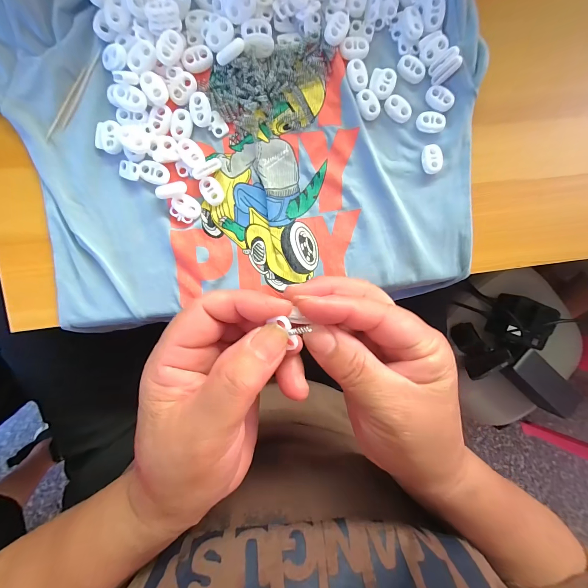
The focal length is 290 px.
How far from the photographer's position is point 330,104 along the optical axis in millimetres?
221

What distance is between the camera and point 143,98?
0.20 m

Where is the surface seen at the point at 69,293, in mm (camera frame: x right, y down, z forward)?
(-168, 0, 214)

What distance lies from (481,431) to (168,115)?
3.448 feet

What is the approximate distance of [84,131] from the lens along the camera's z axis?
8.21 inches

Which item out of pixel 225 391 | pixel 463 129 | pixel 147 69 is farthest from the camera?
pixel 463 129

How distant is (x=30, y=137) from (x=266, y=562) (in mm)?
317

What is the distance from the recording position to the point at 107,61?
200 mm

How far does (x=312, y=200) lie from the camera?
226mm

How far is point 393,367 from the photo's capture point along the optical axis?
15.0cm

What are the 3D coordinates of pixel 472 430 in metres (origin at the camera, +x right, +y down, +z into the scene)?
(0.525, 0.401, 0.841)

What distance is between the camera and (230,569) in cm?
16.1

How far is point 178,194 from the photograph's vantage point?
21.1cm

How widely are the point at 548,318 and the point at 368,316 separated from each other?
1.539 ft

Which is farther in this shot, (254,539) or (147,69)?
(147,69)

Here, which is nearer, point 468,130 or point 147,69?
point 147,69

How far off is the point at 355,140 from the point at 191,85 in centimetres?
12.6

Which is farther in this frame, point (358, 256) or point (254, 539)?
point (358, 256)

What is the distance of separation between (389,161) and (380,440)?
0.659ft

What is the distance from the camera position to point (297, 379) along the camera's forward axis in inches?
5.69

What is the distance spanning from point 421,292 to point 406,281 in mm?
39

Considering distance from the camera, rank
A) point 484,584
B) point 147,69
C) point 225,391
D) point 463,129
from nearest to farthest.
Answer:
1. point 225,391
2. point 484,584
3. point 147,69
4. point 463,129

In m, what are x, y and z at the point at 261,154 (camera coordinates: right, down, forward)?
(-0.025, -0.107, 0.219)
